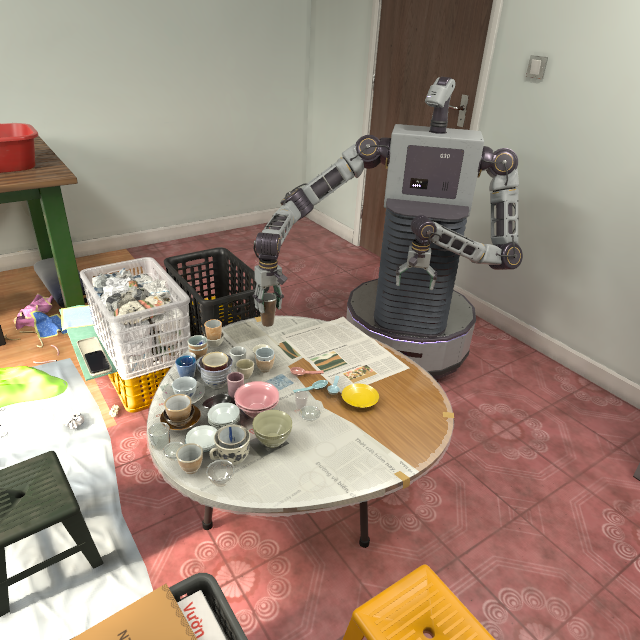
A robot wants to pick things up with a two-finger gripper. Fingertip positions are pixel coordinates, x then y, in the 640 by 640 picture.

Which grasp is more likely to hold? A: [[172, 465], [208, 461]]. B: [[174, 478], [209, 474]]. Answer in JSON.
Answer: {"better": "A", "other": "misses"}

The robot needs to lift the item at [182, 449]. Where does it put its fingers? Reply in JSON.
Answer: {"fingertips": [[173, 464], [207, 458]]}

